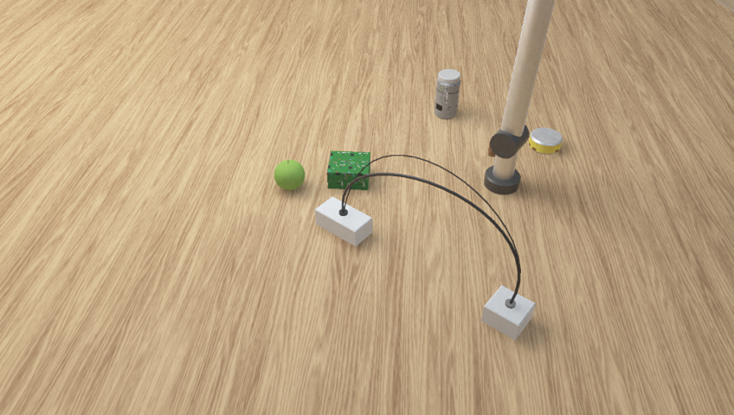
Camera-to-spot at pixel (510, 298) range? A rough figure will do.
4 ft
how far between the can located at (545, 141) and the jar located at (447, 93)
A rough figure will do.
1 ft
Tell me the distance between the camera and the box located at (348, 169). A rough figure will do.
5 ft
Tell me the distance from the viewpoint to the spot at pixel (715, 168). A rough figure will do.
5 ft
